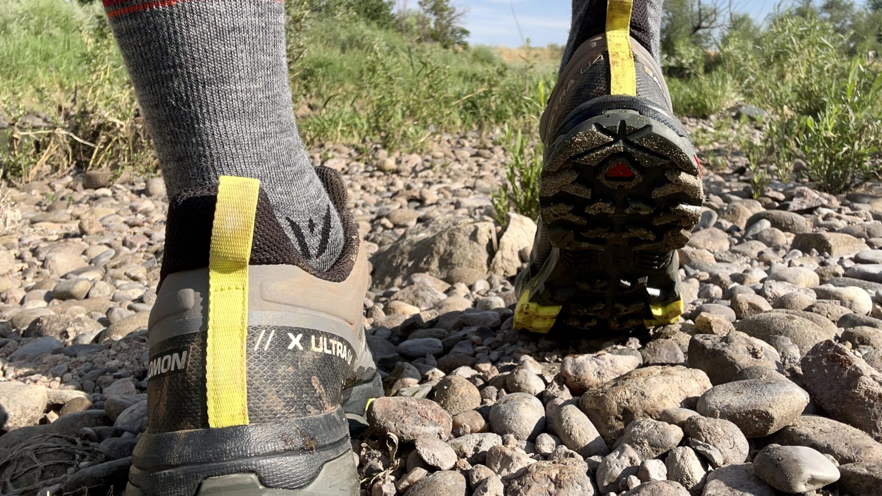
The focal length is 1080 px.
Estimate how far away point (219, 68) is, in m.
0.444
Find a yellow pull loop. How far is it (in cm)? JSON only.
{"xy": [229, 301], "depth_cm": 42.1}
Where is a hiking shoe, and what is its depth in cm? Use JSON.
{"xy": [250, 373], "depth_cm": 41.3}
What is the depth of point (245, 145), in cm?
46.1
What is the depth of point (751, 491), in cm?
42.5
